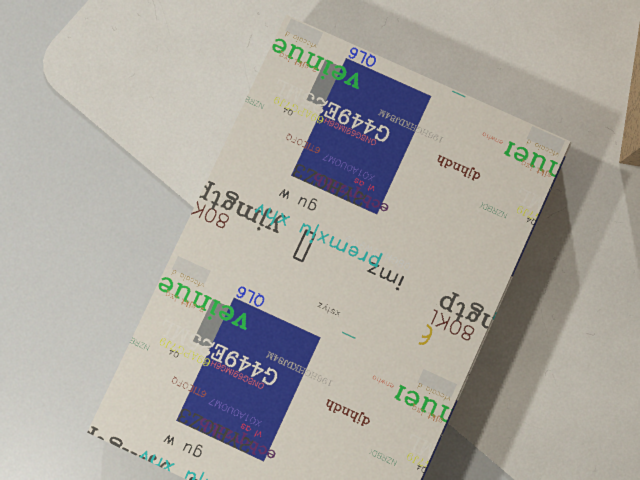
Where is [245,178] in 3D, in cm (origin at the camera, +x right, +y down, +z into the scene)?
(-3.2, -2.7, 51.8)

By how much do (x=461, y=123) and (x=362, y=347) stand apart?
10.6cm

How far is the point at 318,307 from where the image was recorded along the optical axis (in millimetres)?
511

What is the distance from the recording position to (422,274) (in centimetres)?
51.3

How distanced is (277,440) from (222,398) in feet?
0.096

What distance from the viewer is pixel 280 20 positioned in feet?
1.821

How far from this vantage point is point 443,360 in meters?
0.509

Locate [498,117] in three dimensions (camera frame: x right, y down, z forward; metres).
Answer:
(0.078, -0.053, 0.521)

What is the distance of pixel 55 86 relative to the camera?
0.552m

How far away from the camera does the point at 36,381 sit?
537mm

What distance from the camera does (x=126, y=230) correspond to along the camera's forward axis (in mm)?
545

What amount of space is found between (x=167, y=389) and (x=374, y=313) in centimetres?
9.4

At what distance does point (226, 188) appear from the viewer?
518mm

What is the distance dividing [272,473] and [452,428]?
0.086 metres

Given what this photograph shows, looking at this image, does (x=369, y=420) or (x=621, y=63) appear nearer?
(x=369, y=420)

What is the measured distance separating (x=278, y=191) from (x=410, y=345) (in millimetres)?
87

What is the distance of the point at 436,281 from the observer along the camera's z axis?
1.681 ft

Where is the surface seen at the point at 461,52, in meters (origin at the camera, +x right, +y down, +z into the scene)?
(0.065, -0.087, 0.553)

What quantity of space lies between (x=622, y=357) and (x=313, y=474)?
150mm

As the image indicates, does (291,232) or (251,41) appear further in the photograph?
(251,41)

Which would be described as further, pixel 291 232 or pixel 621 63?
pixel 621 63
